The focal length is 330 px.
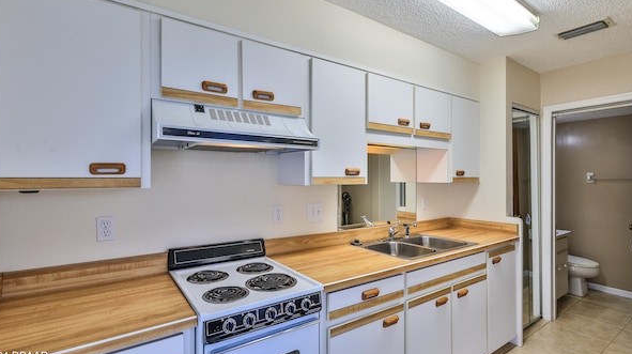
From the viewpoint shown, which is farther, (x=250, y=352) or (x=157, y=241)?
(x=157, y=241)

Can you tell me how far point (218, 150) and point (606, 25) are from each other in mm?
2851

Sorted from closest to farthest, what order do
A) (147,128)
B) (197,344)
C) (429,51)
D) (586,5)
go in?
(197,344) < (147,128) < (586,5) < (429,51)

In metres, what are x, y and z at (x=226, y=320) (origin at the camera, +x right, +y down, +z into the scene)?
(-0.34, 0.54, 1.23)

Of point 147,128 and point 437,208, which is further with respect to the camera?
point 437,208

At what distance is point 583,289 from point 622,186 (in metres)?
1.31

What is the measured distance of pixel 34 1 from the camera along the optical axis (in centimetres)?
120

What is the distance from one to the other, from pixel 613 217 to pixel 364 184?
3657 millimetres

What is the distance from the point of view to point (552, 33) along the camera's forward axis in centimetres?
250

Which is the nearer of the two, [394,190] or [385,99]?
[385,99]

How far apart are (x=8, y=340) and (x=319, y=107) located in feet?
5.32

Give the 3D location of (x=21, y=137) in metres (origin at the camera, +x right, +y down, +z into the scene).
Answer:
(-1.05, -0.14, 1.17)

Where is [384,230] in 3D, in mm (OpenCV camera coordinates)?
(557, 435, 2638)

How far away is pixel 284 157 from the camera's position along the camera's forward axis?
2.03m

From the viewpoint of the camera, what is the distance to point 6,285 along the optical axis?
1340mm

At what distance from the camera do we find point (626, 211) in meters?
3.83

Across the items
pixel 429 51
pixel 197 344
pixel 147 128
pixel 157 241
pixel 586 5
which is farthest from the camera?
pixel 429 51

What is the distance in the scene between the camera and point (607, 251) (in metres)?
3.99

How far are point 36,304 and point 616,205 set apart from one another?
5426 mm

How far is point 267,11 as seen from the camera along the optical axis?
187 cm

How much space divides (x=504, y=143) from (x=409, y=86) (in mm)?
1153

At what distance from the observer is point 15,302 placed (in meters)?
1.31

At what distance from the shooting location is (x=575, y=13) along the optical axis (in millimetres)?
2180
